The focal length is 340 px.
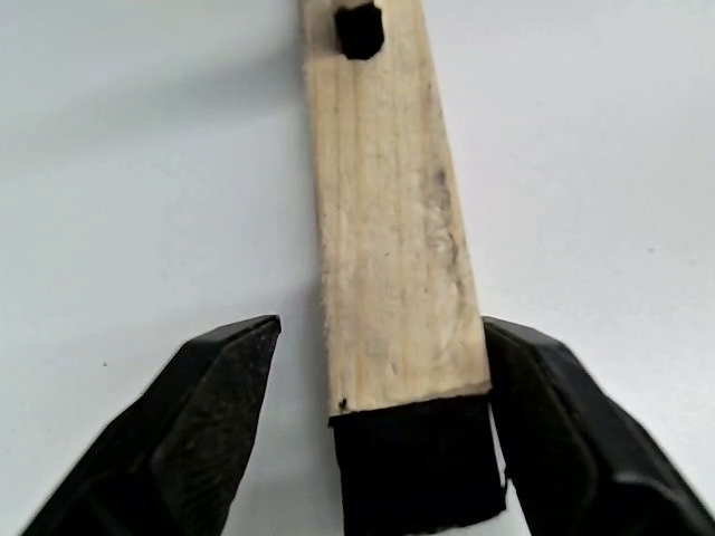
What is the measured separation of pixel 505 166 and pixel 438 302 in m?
0.062

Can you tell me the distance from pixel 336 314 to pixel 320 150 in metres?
0.051

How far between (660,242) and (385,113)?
0.303 feet

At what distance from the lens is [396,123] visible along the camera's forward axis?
101 mm

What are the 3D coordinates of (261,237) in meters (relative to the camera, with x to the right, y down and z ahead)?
(-0.037, -0.020, 0.119)

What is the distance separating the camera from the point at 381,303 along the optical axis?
0.087m

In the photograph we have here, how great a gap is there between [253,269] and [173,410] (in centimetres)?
6.7

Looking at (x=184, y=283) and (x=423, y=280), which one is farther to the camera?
(x=184, y=283)

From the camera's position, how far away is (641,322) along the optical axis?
100 millimetres

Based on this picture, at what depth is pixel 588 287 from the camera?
0.104 m

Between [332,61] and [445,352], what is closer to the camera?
[445,352]

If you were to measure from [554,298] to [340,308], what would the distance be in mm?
67

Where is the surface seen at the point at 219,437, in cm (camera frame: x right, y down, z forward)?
(-2.9, 2.8, 6.5)

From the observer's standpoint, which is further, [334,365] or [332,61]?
[332,61]

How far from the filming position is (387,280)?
0.291 feet

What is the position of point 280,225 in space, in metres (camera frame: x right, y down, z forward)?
(-0.031, -0.024, 0.120)

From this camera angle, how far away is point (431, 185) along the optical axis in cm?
9.5

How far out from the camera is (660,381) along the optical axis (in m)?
0.094

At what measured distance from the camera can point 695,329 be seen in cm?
9.7

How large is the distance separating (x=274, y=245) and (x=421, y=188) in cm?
5.5

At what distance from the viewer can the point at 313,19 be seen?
12.1 cm
